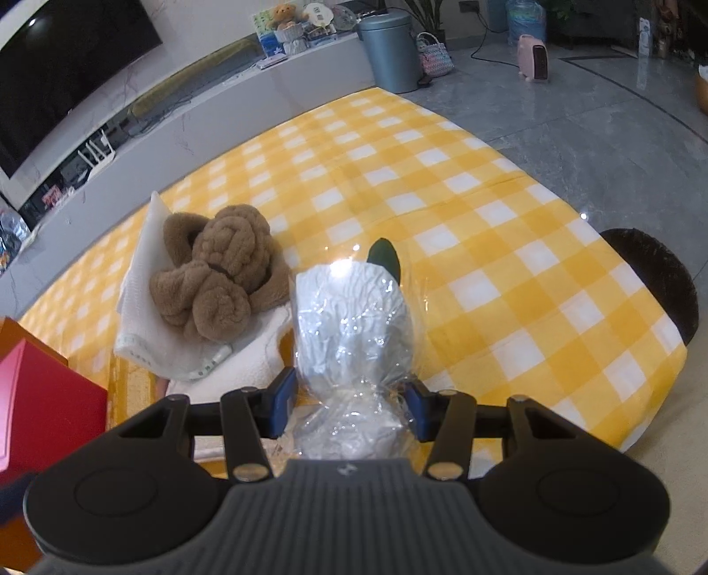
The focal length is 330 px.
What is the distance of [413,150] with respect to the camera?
319 mm

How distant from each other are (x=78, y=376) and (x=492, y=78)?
1.771 metres

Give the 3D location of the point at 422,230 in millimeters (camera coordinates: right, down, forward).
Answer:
(56, -52, 252)

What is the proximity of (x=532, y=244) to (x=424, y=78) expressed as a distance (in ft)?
4.879

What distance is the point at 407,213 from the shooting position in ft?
0.879

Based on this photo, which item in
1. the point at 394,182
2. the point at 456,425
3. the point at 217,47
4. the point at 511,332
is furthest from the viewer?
the point at 217,47

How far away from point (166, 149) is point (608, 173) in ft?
5.826

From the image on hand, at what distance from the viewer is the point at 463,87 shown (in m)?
1.214

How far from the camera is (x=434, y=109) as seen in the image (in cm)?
113.9

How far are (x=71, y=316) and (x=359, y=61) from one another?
156.4 cm

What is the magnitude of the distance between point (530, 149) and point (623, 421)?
1.000 meters

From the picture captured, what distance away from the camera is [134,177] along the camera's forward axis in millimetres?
1295

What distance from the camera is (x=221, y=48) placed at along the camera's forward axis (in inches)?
47.63

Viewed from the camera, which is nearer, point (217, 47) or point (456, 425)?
point (456, 425)

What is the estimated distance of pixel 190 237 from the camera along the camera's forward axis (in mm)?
251

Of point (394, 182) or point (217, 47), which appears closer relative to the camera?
point (394, 182)

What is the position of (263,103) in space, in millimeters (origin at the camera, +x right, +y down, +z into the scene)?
(-406, -904, 1314)

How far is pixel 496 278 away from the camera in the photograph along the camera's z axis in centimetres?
21.0

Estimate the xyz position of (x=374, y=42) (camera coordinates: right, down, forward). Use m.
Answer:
(0.101, -1.106, 1.122)

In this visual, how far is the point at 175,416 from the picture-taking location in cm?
7.3

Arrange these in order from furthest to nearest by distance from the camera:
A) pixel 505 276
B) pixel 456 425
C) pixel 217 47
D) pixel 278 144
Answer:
pixel 217 47 → pixel 278 144 → pixel 505 276 → pixel 456 425

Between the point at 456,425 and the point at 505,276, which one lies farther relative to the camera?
the point at 505,276

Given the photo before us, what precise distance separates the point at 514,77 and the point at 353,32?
0.816 m
